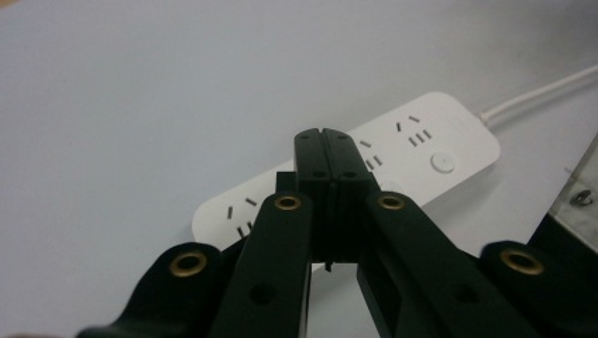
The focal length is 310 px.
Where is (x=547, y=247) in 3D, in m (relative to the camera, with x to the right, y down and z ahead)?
(0.173, 0.055, 0.209)

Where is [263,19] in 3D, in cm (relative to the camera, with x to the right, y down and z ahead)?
(-3.6, -15.4, 31.3)

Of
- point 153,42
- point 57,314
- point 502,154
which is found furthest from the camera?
point 153,42

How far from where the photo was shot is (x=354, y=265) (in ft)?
0.633

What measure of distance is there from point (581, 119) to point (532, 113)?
0.129 ft

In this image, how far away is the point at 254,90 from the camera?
0.266 metres

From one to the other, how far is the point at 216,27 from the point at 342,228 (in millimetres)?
293

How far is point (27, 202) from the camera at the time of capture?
0.707ft

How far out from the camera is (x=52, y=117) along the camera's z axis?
9.93 inches

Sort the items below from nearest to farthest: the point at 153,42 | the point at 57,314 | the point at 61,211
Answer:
1. the point at 57,314
2. the point at 61,211
3. the point at 153,42

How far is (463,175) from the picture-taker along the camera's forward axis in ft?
0.629

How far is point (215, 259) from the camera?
6.2 cm

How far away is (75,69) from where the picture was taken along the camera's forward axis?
0.280 m

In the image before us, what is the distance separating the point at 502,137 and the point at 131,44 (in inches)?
13.55

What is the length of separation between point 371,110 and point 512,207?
0.409ft

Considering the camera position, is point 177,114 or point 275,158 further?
point 177,114

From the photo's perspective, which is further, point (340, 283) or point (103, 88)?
point (103, 88)

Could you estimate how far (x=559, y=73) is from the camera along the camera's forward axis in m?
0.274

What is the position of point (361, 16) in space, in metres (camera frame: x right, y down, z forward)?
(0.067, -0.158, 0.315)

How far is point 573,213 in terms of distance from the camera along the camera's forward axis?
0.247 metres

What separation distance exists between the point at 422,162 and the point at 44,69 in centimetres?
33.7

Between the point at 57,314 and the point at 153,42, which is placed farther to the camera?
the point at 153,42

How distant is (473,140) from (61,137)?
1.017 ft
